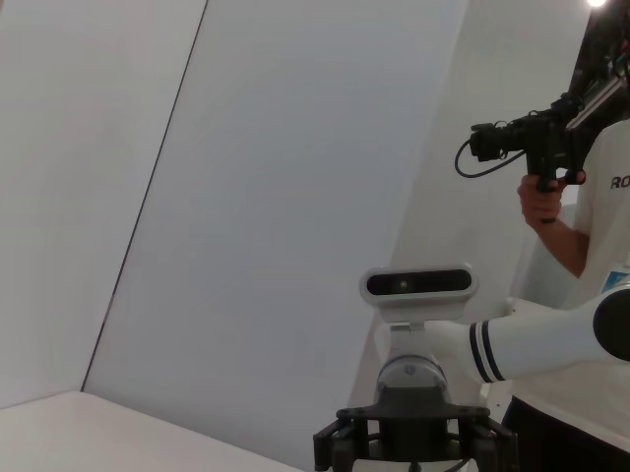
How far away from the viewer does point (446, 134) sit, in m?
1.852 m
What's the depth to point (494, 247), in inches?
70.5 in
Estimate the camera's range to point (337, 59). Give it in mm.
930 mm
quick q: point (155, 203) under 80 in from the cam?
yes
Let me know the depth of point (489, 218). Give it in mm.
1809 mm
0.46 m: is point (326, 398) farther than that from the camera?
yes
